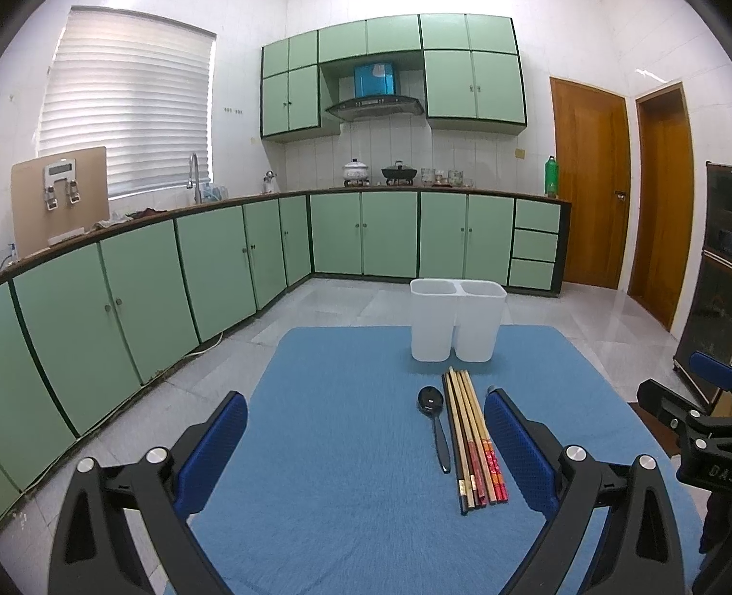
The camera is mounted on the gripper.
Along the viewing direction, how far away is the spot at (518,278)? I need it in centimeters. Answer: Depth: 207.7 cm.
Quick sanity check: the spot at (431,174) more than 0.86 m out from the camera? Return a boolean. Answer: True
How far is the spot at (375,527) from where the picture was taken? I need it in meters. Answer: 0.212 m from the camera.
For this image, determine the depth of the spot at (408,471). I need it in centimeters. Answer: Maybe 27.5 cm.
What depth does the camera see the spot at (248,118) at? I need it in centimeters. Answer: Maybe 215.8 cm.
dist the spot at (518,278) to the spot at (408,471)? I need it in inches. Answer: My estimate is 85.1 in.
